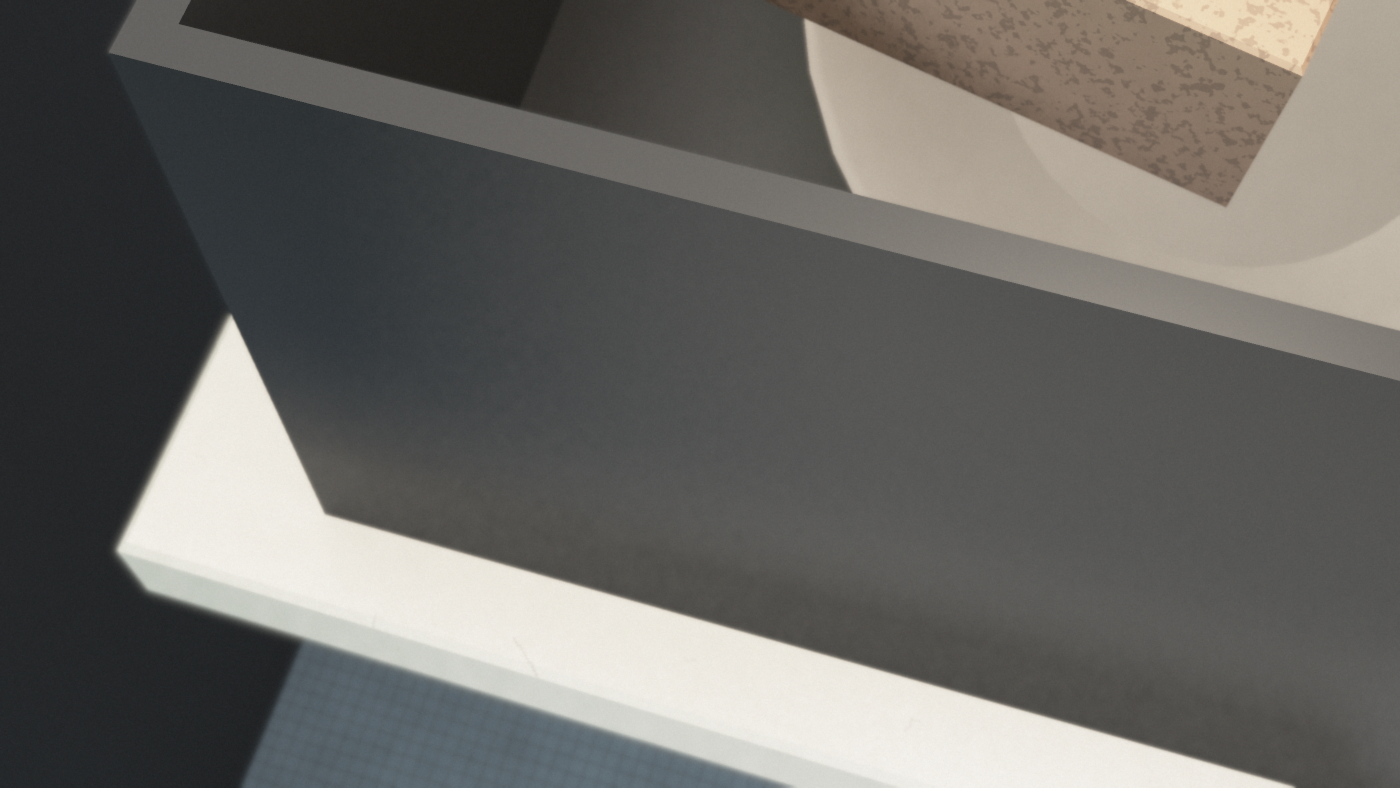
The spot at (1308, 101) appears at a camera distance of 14.9 in.
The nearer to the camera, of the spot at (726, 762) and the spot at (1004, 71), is the spot at (1004, 71).
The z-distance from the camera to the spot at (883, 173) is 14.1 in.
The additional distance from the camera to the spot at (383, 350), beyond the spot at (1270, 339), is 3.2 in.
